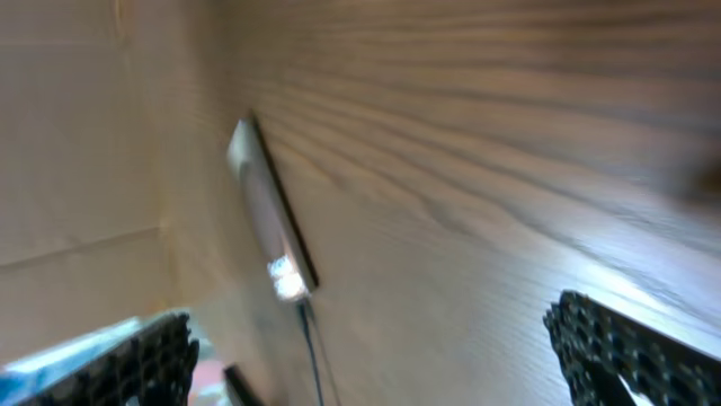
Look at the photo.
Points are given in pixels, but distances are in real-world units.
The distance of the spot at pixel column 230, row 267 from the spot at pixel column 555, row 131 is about 43.7 cm.
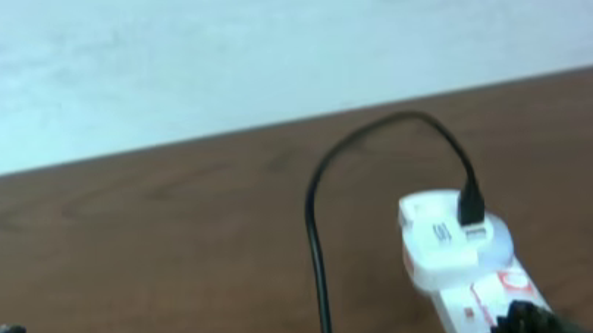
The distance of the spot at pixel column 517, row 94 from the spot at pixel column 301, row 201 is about 29.2 cm.
